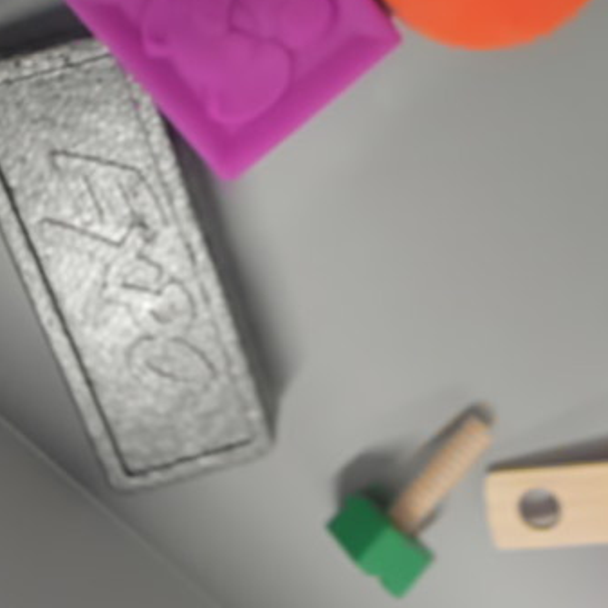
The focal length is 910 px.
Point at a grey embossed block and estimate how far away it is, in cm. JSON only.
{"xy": [69, 147], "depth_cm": 22.8}
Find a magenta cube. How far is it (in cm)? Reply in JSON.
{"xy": [233, 11], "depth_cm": 19.5}
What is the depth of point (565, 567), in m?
0.308
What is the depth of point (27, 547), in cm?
24.5
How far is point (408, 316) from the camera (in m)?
0.276
